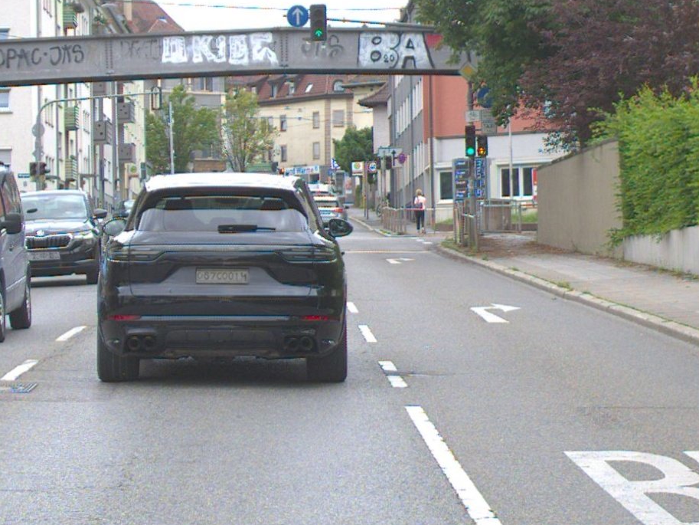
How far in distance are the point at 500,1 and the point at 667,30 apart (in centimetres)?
688

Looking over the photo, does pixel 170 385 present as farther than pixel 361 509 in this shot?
Yes

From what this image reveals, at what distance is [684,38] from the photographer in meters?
51.7

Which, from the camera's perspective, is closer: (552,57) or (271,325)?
(271,325)

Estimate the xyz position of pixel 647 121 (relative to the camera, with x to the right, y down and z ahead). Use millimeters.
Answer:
(5402, -2544, 47676)

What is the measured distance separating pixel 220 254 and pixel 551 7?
36836 millimetres

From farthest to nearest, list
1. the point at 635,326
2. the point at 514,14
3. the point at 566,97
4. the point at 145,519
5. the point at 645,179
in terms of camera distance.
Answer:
the point at 514,14
the point at 566,97
the point at 645,179
the point at 635,326
the point at 145,519

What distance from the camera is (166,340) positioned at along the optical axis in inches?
773

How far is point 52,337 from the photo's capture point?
92.8 ft

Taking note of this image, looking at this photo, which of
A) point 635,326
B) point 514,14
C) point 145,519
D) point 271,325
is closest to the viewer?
point 145,519

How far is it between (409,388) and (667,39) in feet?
108

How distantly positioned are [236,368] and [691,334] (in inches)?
345

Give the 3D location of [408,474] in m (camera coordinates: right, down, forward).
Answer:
(0.32, 1.15, 14.41)

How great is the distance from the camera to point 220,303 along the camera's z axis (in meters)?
19.5

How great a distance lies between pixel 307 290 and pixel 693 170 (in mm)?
23368

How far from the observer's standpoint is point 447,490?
13499mm

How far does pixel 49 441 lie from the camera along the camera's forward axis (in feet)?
53.0

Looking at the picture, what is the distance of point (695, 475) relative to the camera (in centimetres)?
1437

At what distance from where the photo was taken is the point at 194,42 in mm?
74975

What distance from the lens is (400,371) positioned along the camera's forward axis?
22789mm

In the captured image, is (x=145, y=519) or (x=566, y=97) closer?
(x=145, y=519)

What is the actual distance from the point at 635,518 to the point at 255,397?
743cm

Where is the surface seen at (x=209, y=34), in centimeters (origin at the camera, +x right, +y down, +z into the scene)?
(-400, -649, 7485)
